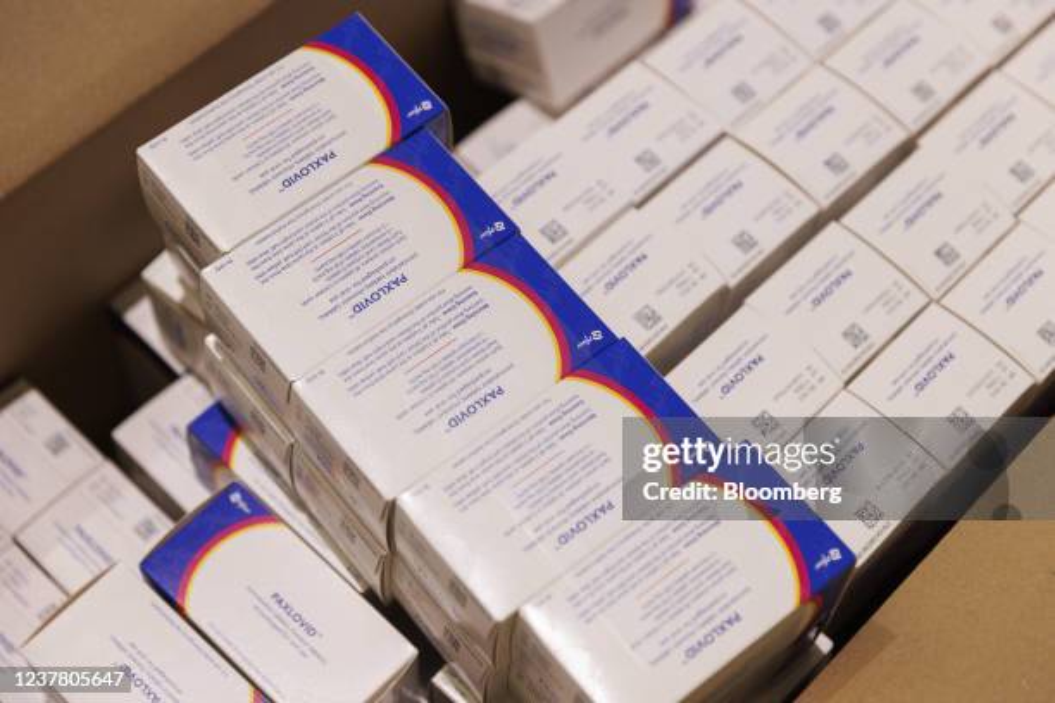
| viewer distance to the white packaging carton near (530, 500) (centimetres) | 80.4 |
